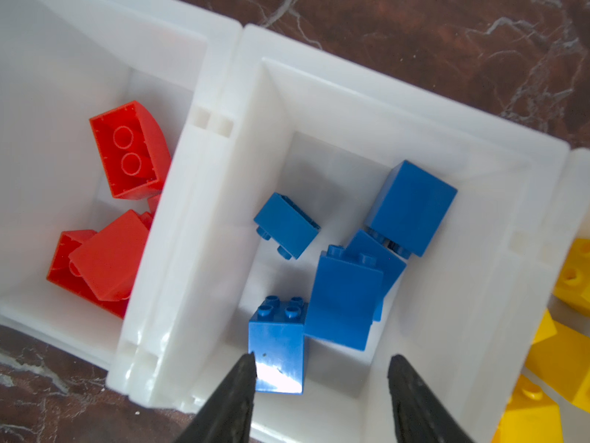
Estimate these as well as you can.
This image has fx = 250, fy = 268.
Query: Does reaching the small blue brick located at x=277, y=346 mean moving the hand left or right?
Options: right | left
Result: left
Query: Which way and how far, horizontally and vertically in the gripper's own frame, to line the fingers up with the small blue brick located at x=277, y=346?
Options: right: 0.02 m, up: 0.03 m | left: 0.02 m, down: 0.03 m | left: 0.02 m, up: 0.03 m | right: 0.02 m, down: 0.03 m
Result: left: 0.02 m, down: 0.03 m
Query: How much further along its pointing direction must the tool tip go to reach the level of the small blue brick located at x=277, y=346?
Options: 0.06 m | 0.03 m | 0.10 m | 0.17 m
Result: 0.03 m
